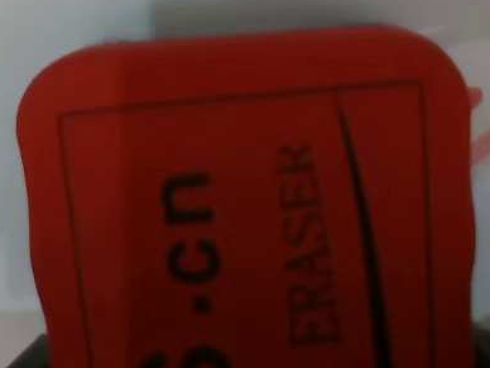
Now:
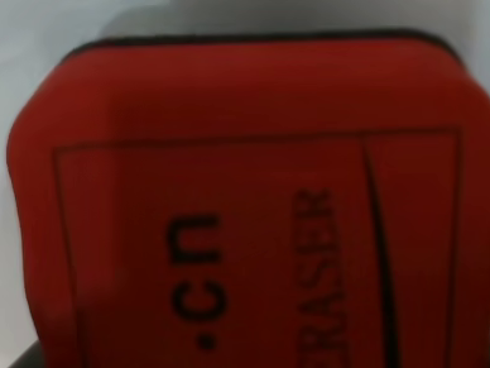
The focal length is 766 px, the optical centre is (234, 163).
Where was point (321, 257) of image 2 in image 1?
moved
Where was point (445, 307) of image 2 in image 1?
moved
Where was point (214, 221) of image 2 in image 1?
moved
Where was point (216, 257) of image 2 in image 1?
moved
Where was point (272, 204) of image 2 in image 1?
moved
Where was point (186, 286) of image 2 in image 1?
moved
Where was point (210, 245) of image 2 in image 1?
moved
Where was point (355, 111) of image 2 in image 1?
moved
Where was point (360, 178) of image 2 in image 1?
moved
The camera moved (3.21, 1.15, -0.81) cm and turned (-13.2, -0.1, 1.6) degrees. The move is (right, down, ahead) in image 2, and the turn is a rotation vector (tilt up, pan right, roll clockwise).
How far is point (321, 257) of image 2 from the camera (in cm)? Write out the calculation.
Same point in image 1: it moved, so can't triangulate
Depth ~ 8.3 cm
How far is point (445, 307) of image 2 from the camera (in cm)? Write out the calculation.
Same point in image 1: it moved, so can't triangulate
Depth ~ 8.5 cm
